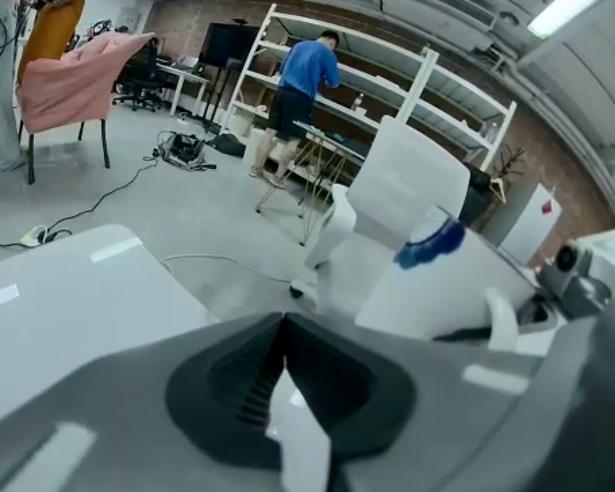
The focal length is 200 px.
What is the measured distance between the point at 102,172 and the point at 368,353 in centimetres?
150.1

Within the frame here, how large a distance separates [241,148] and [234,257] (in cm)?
179.8

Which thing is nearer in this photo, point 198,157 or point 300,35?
point 198,157

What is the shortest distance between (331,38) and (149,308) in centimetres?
238.5

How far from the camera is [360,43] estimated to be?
161.4cm

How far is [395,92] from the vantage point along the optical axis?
1618mm

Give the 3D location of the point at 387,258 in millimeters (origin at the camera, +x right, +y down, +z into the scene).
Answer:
(287, 50, 734)

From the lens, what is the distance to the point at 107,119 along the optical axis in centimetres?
131.3

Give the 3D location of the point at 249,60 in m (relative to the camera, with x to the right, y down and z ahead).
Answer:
(-0.662, -2.268, 1.812)

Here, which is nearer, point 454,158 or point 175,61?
point 454,158

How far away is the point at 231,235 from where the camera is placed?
3.437ft

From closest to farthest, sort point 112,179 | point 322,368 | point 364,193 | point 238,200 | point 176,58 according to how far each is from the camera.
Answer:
point 322,368
point 364,193
point 112,179
point 238,200
point 176,58

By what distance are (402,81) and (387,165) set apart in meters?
2.354

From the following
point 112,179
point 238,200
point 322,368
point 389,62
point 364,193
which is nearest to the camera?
point 322,368

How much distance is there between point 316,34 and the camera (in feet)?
5.717

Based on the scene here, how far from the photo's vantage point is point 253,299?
0.815 metres

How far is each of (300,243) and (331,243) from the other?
2.779ft

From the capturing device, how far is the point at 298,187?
89.46 inches

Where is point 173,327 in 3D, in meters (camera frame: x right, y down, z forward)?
(-0.147, 0.098, 0.199)

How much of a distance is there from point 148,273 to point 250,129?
2.830 metres

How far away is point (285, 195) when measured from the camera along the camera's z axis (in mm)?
1875

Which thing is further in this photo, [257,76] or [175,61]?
[175,61]

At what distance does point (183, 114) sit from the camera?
2.538m
